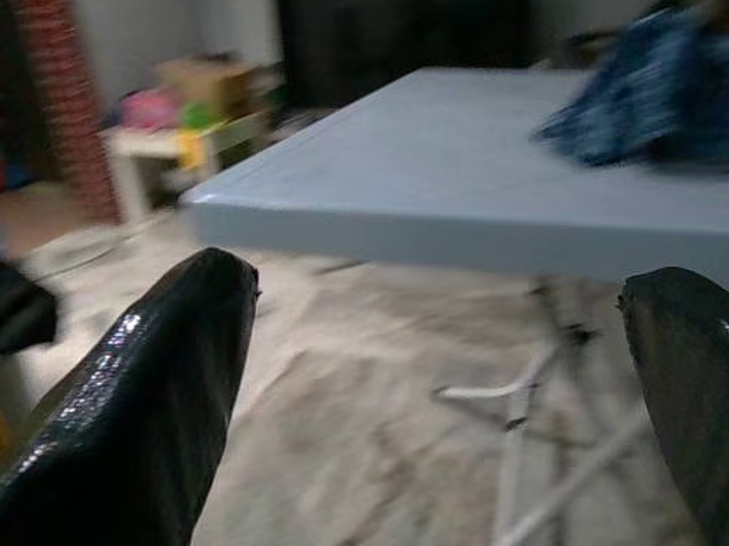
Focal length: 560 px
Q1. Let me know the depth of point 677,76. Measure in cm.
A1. Estimated at 40.4cm.

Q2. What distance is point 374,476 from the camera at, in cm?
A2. Point 374,476 sits about 105.3cm away.

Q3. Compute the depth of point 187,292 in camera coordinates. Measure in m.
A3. Depth: 0.079m.

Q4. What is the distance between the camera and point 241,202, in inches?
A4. Roughly 17.7in.

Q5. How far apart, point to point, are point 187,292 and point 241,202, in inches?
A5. Close to 15.0in.

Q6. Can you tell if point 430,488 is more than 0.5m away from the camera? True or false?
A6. true

